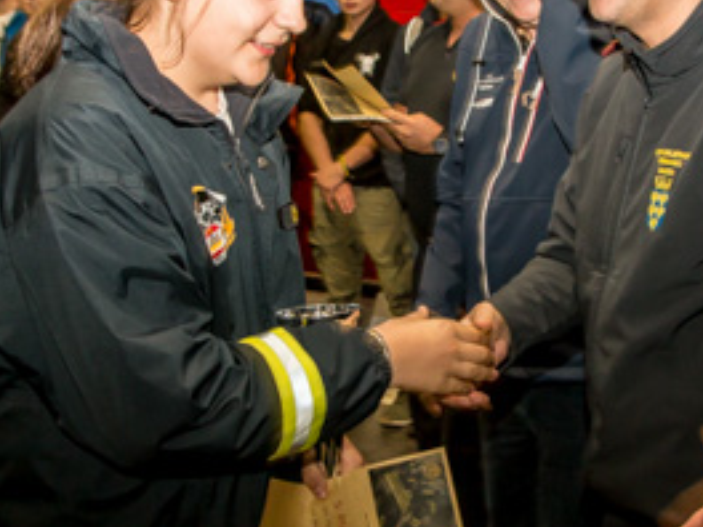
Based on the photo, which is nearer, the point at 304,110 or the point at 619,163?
the point at 619,163

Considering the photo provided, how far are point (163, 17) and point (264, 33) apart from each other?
0.15m

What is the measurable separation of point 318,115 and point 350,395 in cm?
397

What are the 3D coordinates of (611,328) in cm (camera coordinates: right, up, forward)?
(47, -12, 204)

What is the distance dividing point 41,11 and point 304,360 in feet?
2.31

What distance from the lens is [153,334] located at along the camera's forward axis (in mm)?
1472

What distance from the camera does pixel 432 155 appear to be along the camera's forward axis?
173 inches

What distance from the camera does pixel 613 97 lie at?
7.48ft

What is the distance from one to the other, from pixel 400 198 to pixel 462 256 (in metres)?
2.17

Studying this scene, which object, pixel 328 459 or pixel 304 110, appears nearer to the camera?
pixel 328 459

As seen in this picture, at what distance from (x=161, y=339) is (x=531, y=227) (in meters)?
1.62

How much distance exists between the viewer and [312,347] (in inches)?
64.2

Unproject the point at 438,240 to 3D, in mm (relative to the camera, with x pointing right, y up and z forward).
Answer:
(245, 65, 3194)

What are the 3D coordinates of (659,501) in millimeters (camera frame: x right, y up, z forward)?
(549, -424, 2029)

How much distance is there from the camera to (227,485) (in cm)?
168

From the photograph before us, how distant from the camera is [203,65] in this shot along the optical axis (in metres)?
1.68

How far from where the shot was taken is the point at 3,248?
5.00 feet

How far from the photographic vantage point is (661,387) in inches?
78.0

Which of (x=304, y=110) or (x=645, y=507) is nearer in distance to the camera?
(x=645, y=507)

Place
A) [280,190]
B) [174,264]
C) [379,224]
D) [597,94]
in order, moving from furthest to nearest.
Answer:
[379,224], [597,94], [280,190], [174,264]

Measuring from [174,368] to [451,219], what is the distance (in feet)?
5.91

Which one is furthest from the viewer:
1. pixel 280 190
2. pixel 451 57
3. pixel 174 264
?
pixel 451 57

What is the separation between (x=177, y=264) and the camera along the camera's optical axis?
1.53m
